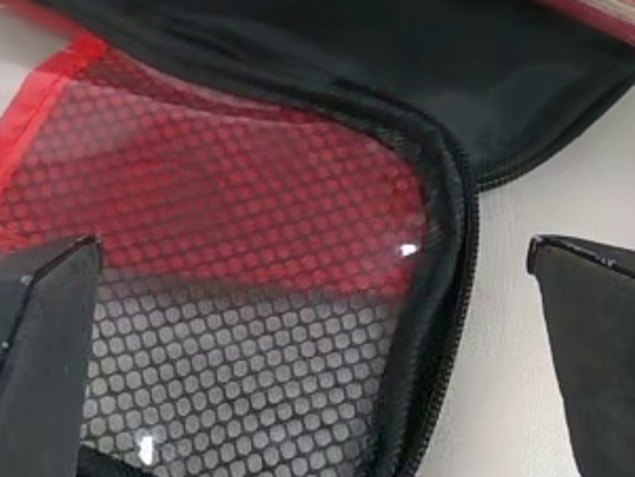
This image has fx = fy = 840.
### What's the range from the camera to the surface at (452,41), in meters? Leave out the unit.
0.238

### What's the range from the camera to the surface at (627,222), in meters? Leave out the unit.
0.210

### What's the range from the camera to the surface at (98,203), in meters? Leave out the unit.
0.192

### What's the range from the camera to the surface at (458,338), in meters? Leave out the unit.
0.182

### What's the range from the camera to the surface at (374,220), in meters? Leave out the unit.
0.196

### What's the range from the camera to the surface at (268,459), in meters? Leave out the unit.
0.166

